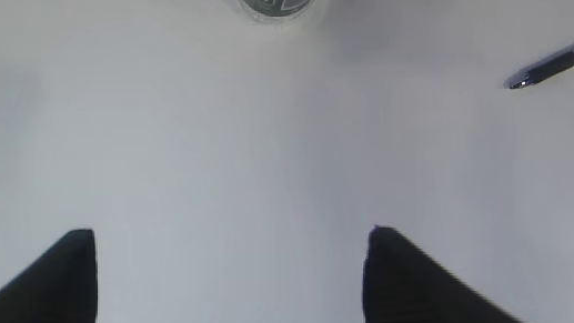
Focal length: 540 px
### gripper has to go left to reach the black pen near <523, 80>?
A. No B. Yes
A.

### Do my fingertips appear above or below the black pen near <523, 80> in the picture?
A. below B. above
A.

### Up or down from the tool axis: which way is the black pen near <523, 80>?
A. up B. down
B.

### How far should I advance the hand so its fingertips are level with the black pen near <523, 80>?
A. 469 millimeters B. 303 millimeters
B.

